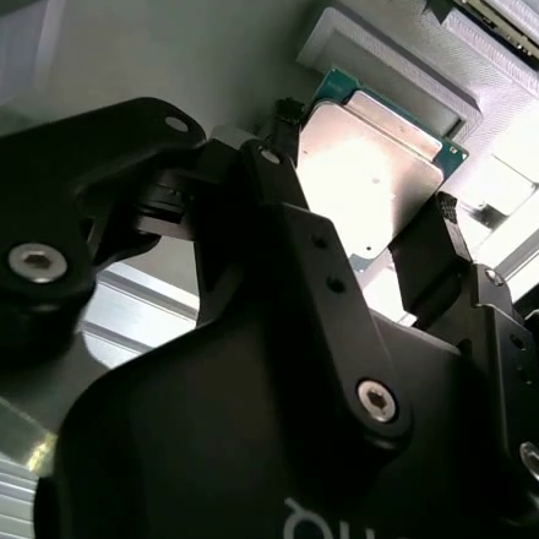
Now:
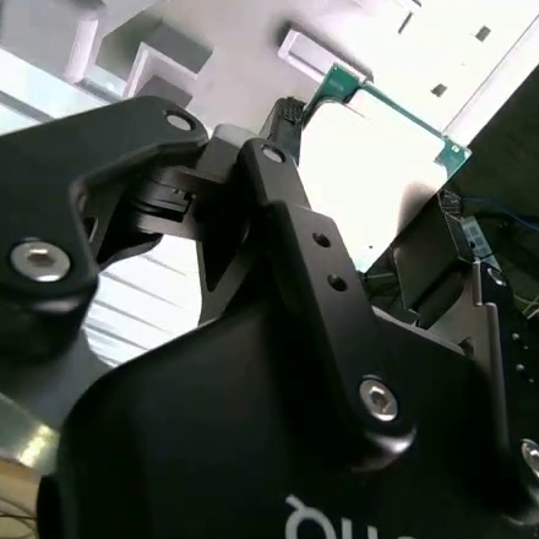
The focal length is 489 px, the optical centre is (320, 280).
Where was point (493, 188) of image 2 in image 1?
hidden
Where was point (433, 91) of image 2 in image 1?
[481, 222]
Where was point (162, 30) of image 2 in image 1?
hidden
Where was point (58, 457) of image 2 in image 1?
on the gripper
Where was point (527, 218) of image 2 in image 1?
out of view
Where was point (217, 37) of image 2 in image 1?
hidden
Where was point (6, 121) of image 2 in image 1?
out of view
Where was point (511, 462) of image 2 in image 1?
on the gripper
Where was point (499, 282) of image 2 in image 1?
on the gripper
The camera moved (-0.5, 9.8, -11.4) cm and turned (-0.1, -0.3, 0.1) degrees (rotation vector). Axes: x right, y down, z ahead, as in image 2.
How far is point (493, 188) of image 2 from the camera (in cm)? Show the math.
Same point in image 1: hidden, so can't triangulate
Depth ≈ 123.4 cm
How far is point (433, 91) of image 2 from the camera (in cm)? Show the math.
Same point in image 1: (481, 222)
Lens distortion: small
Corrected for the turn = (481, 222) rotated by (0.1, 0.3, -0.1) degrees = (484, 221)
Disparity in y = 221 - 91 = 130 px
Pixels from centre = 221 - 280 = -59 px
Depth = (focal length * move down - pixels from centre * move ahead) / disparity = (489 * 9.8 - (-59) * (-11.4)) / 130 = (4792.2 - 672.6) / 130 = 4119.6 / 130 = 31.7 cm
